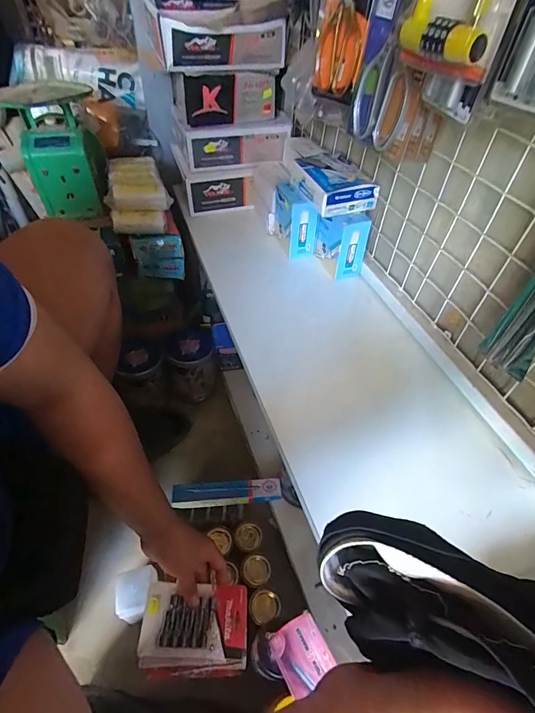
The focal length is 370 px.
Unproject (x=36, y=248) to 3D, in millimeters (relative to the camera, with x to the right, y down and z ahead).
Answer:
(-289, -134, 477)

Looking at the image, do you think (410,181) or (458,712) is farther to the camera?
(410,181)

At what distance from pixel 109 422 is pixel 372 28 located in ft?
2.075

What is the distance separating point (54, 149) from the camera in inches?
26.01

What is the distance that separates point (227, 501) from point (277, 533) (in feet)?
0.462

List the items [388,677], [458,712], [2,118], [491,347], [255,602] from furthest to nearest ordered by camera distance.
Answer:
1. [2,118]
2. [255,602]
3. [491,347]
4. [388,677]
5. [458,712]

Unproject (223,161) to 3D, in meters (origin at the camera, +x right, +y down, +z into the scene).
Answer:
(-0.091, -0.402, 0.792)

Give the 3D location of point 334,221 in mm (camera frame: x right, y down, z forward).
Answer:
(117, -236, 661)

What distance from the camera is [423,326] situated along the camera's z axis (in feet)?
1.937

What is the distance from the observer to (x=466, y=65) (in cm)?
33.3

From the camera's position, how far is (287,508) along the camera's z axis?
0.709 meters

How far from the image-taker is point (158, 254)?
2.420ft

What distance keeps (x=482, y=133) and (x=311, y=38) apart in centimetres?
36.0

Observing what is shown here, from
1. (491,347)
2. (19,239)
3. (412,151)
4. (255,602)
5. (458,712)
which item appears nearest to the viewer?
(458,712)

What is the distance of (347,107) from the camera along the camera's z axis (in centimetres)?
61.1

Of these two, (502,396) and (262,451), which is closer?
(502,396)

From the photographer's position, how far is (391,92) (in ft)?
1.785

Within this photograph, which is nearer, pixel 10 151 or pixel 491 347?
pixel 491 347

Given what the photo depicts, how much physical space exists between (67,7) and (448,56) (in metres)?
1.102

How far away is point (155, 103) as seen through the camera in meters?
0.840

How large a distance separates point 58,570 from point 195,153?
74.9 cm

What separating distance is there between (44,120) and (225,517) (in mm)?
792

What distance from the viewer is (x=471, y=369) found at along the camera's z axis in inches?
20.72
